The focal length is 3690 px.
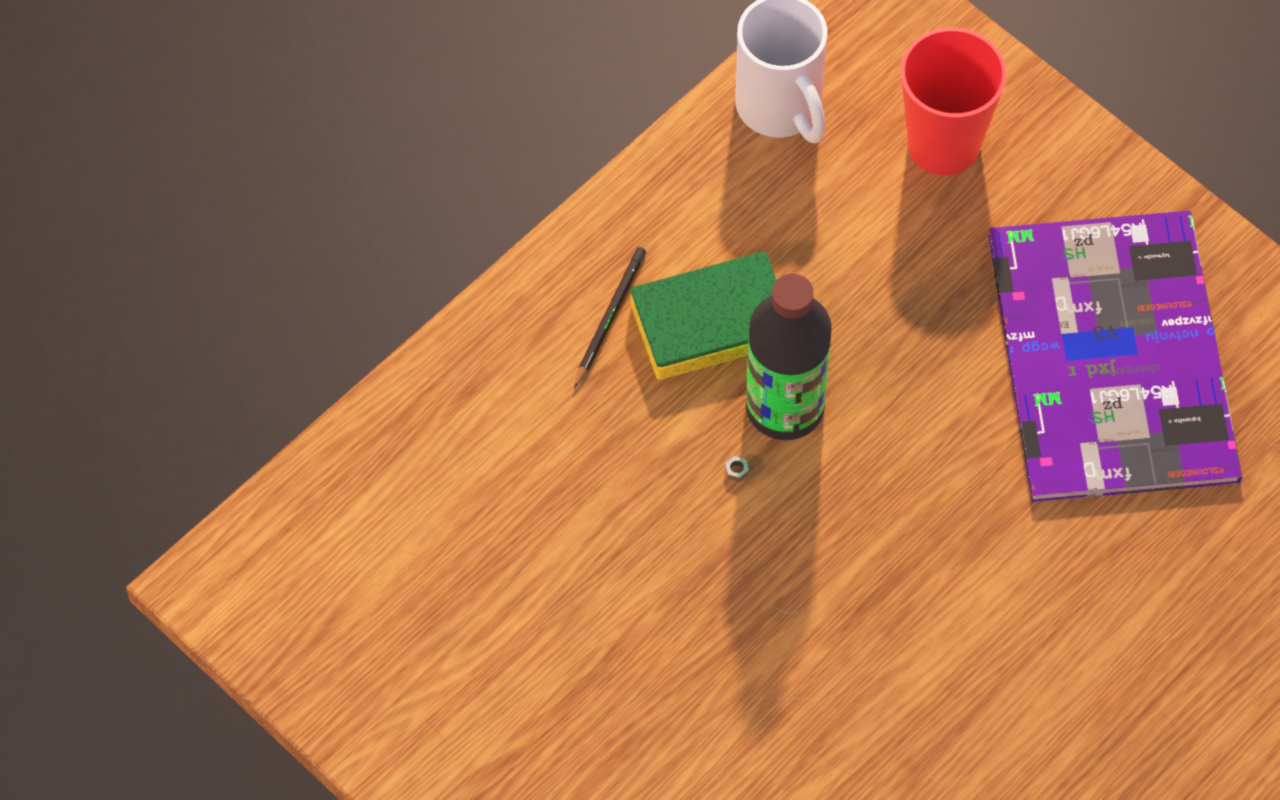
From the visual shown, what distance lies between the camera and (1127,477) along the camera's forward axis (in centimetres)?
278.9

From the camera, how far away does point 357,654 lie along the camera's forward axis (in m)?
2.738

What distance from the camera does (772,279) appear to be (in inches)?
112.27

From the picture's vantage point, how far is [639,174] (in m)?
2.927

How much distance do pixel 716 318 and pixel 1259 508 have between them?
0.437m

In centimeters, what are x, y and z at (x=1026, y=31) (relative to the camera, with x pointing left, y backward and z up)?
(-39.1, -373.7, 37.3)

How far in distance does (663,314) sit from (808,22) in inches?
10.42

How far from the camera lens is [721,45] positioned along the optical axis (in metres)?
3.731

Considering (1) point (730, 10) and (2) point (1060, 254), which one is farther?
(1) point (730, 10)

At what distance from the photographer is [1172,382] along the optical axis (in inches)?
111.25

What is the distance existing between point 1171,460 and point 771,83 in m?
0.426

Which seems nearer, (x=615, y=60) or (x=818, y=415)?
(x=818, y=415)

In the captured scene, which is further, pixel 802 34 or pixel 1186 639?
pixel 802 34

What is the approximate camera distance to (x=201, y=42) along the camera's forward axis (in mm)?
3735

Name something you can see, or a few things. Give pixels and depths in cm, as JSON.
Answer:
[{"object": "cup", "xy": [950, 97], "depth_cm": 292.8}, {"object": "book", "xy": [1113, 356], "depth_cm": 283.6}]

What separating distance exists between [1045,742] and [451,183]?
1.167 meters

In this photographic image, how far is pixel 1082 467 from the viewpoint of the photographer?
279.3cm

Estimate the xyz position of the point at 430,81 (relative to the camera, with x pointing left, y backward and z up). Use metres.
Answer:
(0.211, -3.713, 0.320)
